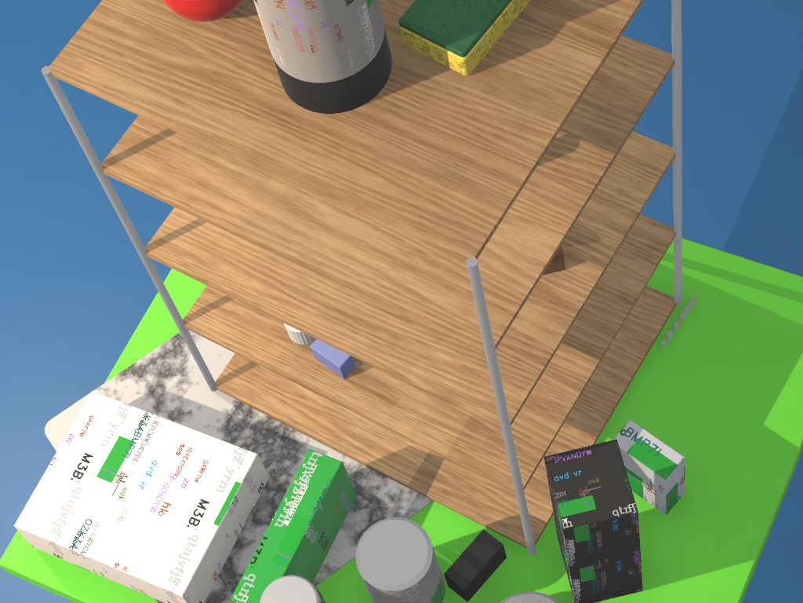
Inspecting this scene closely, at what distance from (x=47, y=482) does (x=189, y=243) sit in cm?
33.2

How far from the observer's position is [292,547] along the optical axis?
66.43 inches

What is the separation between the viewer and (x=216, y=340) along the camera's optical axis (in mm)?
1743

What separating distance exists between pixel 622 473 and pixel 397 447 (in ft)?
1.081

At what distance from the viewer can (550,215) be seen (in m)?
1.425

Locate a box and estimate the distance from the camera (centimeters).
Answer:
(596,521), 153.6 centimeters

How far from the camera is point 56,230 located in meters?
2.998

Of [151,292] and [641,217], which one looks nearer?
[641,217]

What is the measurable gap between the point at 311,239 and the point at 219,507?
1.356 feet

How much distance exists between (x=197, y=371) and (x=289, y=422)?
0.420 ft

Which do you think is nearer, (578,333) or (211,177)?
(211,177)

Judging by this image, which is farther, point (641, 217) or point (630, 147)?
point (641, 217)

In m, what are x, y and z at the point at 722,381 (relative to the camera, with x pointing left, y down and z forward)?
(-0.333, 0.083, 1.810)

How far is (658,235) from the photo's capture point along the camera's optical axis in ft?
5.676

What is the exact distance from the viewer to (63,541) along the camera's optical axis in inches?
69.17

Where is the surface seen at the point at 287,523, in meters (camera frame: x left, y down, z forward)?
(0.111, 0.216, 1.701)

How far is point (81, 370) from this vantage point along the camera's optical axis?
112.39 inches

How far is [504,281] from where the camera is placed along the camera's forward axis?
55.17 inches
